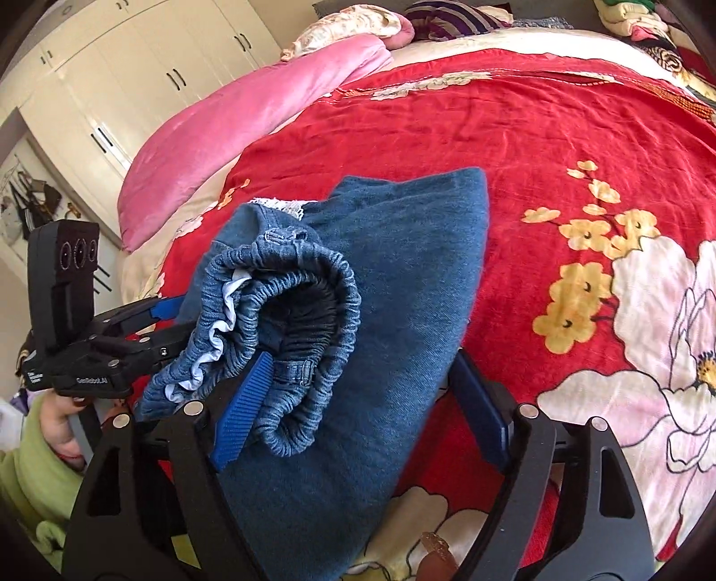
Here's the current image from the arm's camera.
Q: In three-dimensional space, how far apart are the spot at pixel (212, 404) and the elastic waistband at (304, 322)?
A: 4.9 centimeters
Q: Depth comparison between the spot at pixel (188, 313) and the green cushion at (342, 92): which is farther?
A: not found
